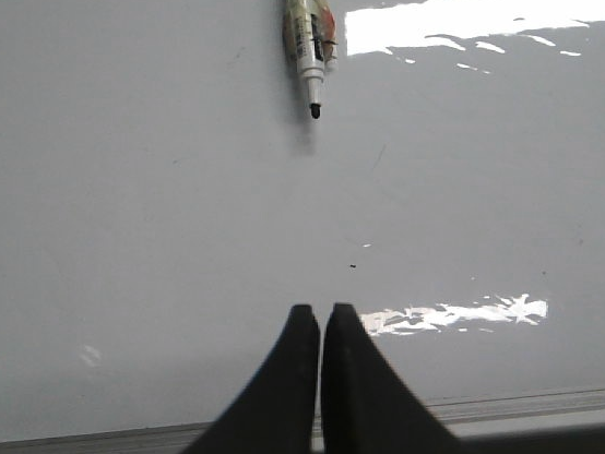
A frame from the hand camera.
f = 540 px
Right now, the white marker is 211 mm from the gripper tips.
